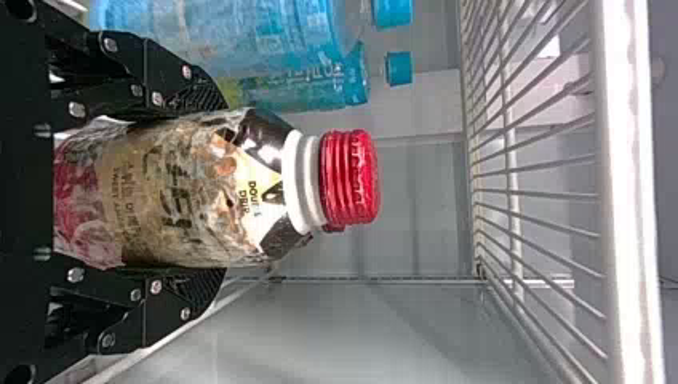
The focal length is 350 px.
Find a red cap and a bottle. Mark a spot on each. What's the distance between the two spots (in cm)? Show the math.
Red cap: pixel (349, 172), depth ≈ 11.6 cm
Bottle: pixel (203, 189), depth ≈ 11.5 cm
Gap in the image plane ≈ 4.9 cm
Depth gap = 11.6 - 11.5 = 0.1 cm
Straight-line distance = sqrt(gap in the image plane^2 + depth gap^2) = sqrt(4.9^2 + 0.1^2) = 4.9 cm
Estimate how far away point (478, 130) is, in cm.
39.5
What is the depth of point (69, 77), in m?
0.111
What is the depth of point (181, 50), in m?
0.213
